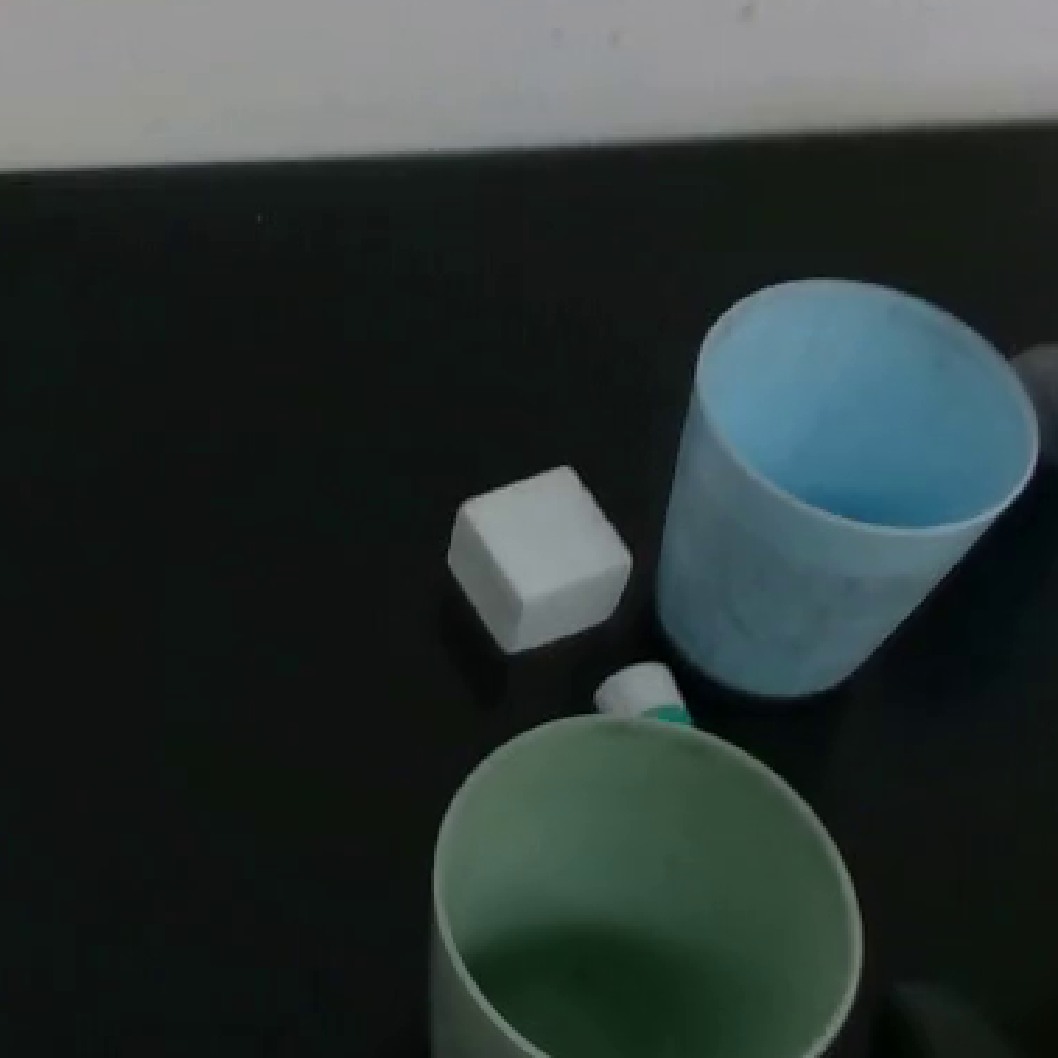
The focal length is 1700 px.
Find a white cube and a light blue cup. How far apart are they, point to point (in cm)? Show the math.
White cube: pixel (541, 563), depth ≈ 44.0 cm
Light blue cup: pixel (857, 438), depth ≈ 43.1 cm
Difference in the image plane ≈ 8.5 cm
Depth difference = 44.0 - 43.1 = 0.9 cm
Distance = √(difference in the image plane² + depth difference²) = √(8.5² + 0.9²) = 8.5 cm
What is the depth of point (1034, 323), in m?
0.559
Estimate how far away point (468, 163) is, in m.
0.578
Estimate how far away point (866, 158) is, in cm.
60.3
